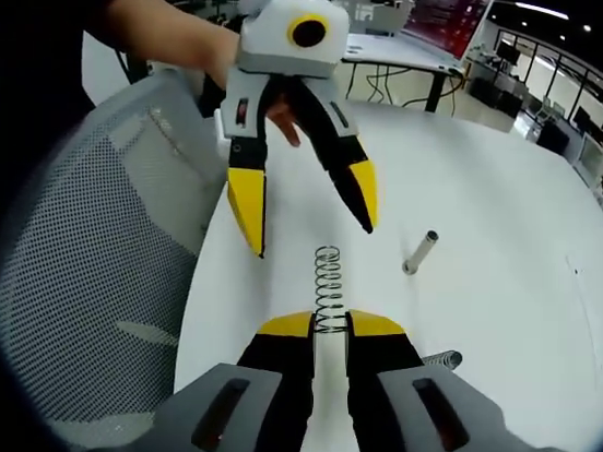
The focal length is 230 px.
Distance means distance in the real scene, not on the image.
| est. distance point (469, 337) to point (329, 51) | 28 centimetres |
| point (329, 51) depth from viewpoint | 13 centimetres |
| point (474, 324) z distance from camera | 17 centimetres |
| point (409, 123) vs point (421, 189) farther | point (409, 123) |
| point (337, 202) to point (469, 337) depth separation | 11 centimetres |
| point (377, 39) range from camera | 43 centimetres |
